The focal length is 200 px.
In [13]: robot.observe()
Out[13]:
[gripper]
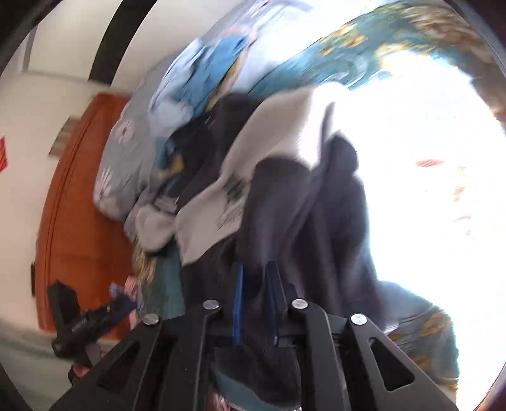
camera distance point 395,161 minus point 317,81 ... -109 mm.
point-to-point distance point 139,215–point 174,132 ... 236 mm.
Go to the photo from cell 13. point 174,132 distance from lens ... 376 mm.
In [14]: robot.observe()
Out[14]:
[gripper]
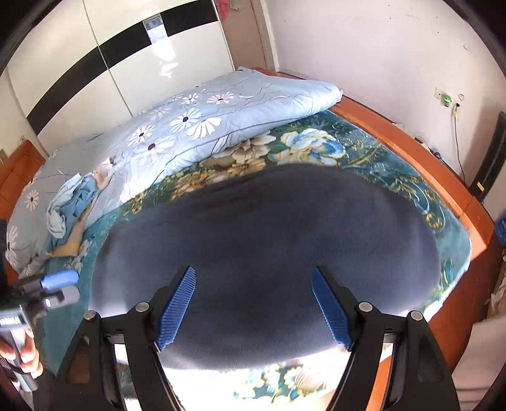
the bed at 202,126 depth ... 582 mm.
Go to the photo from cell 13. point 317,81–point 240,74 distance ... 178 mm.
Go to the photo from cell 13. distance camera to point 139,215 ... 456 mm.
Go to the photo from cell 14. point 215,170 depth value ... 528 mm.
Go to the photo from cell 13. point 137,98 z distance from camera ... 854 mm.
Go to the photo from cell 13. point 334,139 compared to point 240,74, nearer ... Point 334,139.
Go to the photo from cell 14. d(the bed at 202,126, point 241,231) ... 537 mm.
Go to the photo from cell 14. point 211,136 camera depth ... 550 mm.
